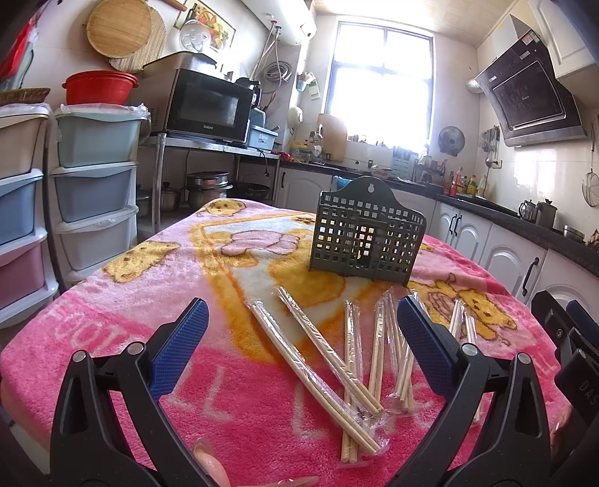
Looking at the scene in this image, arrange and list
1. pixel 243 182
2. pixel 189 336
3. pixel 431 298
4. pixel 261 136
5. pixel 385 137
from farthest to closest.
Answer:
pixel 385 137
pixel 243 182
pixel 261 136
pixel 431 298
pixel 189 336

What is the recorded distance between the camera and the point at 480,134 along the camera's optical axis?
5.260 ft

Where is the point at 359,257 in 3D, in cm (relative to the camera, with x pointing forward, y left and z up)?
(36.4, -9.8, -3.0)

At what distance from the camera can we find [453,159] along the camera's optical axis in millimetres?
1791

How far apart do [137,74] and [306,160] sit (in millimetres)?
1505

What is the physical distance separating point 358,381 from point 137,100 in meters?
1.149

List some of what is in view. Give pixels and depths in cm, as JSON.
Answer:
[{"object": "pink blanket-covered table", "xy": [149, 285], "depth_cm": 24.3}, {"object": "microwave", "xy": [207, 107], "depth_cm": 76.5}, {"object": "dark green lattice utensil holder", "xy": [365, 240], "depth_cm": 35.6}]

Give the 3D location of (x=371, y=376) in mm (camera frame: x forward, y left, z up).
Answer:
(167, -62, -119)

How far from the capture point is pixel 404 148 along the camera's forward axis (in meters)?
1.953

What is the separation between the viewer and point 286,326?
0.228m

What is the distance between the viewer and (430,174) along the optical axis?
1.839 metres

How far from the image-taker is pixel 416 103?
1.870 m

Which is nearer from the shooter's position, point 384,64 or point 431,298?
point 431,298

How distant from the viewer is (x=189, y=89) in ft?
2.191

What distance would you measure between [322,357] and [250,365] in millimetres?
65

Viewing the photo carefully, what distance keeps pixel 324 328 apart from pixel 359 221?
173 mm

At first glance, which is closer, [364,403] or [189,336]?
[189,336]

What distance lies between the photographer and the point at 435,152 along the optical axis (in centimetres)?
184.4
